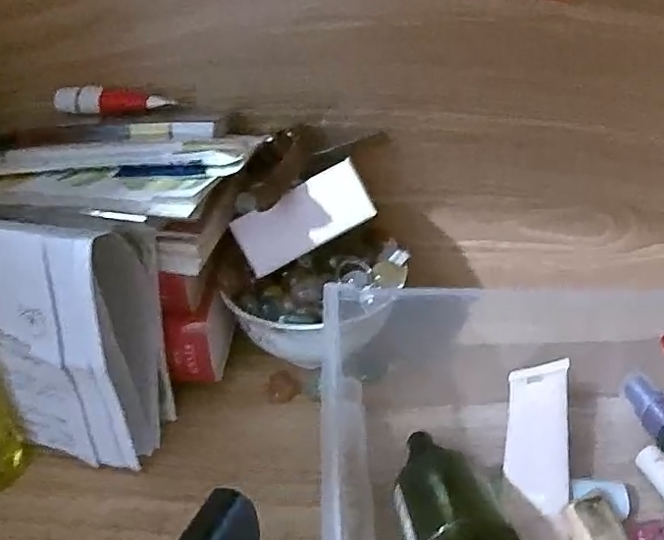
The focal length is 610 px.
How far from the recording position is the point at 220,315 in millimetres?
340

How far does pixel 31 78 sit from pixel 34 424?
0.712ft

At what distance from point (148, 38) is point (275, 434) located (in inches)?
9.66

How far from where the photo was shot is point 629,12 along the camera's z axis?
1.025ft

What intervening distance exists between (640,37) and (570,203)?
123 millimetres

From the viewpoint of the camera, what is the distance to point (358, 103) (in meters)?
0.359

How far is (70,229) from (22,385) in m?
0.100

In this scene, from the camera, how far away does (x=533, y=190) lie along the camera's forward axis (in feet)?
1.240

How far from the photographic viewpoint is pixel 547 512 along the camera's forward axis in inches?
9.19

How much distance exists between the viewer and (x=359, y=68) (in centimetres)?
34.8

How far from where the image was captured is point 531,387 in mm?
293

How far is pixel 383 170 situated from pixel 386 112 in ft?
0.125

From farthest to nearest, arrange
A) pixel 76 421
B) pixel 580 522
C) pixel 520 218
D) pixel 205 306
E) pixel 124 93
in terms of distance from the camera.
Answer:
pixel 520 218, pixel 124 93, pixel 205 306, pixel 76 421, pixel 580 522

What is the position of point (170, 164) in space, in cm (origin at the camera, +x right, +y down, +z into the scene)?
(-7.8, -5.0, 27.5)

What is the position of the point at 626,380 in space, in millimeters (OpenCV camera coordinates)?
(170, 63, 316)

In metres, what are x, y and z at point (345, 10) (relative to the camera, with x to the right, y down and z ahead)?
(0.002, -0.151, 0.330)

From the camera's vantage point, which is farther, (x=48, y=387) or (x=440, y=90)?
(x=440, y=90)

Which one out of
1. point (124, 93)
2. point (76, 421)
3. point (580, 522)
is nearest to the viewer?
point (580, 522)

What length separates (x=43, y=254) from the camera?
232 mm

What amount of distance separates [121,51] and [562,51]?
27.1 cm

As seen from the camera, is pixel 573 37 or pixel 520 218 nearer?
pixel 573 37

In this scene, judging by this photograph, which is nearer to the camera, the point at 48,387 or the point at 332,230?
the point at 48,387

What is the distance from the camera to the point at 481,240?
1.305 ft
